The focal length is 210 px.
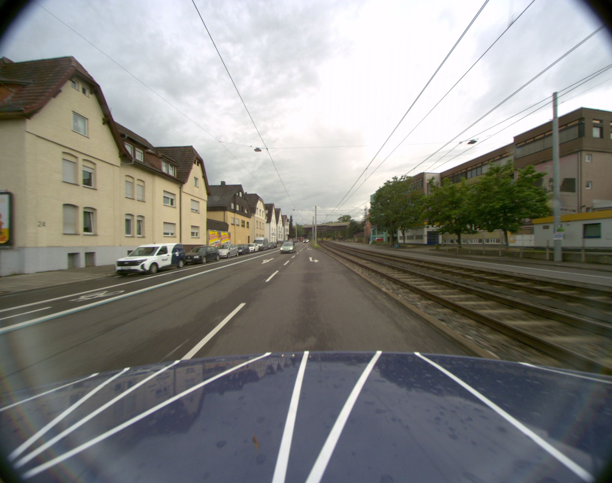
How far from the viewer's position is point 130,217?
17.9 m

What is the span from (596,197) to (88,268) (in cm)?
5041

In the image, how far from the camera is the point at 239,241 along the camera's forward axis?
135 ft

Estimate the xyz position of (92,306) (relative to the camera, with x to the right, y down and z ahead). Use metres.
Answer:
(-6.44, 1.87, 6.45)

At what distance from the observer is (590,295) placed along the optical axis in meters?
6.75

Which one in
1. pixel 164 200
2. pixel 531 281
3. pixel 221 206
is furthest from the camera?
pixel 221 206

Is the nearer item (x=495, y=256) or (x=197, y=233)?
(x=495, y=256)

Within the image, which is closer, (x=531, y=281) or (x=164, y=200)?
(x=531, y=281)

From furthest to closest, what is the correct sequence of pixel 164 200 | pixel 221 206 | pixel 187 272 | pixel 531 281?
pixel 221 206, pixel 164 200, pixel 187 272, pixel 531 281

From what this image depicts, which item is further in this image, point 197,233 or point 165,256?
point 197,233

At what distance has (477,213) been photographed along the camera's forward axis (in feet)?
69.0

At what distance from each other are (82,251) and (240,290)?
13605 millimetres

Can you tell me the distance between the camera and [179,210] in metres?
23.8

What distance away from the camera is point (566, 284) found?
8825 millimetres

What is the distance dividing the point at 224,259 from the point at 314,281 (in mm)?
15257

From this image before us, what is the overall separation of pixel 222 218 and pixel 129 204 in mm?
19340

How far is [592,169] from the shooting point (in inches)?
992

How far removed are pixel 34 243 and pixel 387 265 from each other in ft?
69.2

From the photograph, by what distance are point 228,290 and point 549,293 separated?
10905mm

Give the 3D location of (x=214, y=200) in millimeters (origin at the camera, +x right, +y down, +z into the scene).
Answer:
(-16311, -7582, 37827)

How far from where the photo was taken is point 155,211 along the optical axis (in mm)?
20349

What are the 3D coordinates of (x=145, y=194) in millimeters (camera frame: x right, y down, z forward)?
(-14478, -4417, 19186)

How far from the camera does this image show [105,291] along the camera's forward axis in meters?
8.58
